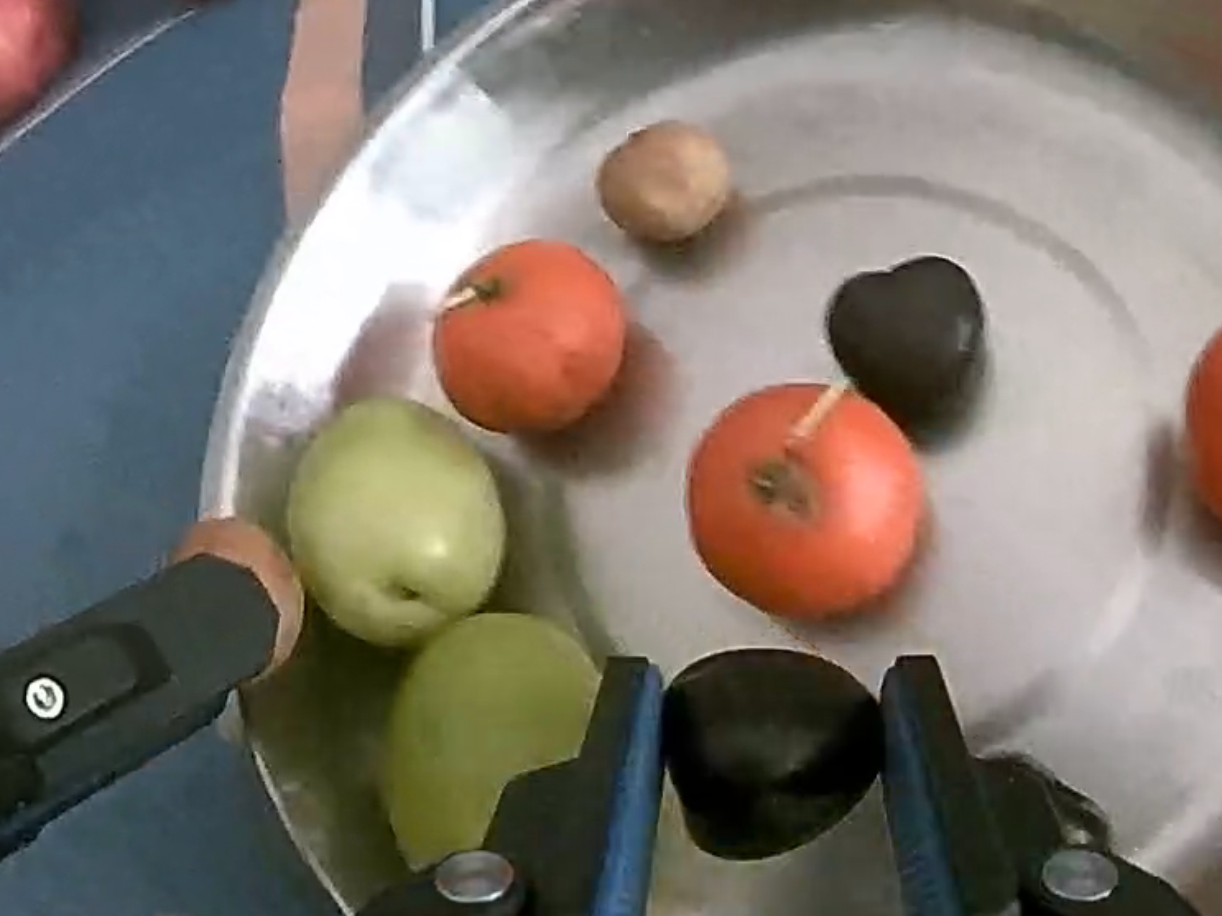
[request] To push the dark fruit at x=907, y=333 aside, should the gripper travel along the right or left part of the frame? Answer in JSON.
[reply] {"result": "right"}
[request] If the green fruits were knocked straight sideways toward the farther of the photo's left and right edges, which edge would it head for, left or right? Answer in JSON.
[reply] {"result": "right"}
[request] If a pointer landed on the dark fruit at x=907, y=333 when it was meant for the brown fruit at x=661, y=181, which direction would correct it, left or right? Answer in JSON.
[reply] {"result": "left"}
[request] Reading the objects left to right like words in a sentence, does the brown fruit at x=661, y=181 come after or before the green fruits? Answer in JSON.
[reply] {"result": "after"}
